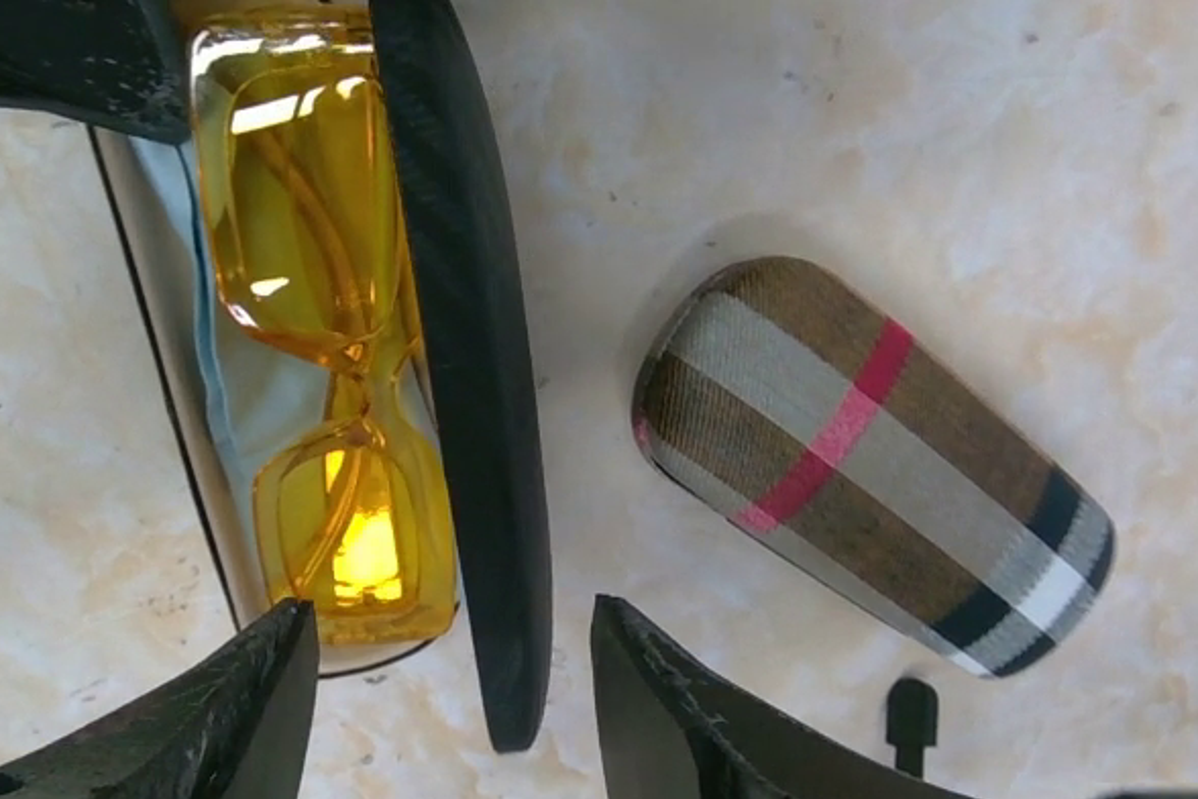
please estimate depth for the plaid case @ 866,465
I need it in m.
0.211 m.

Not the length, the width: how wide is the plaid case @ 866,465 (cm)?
5.9 cm.

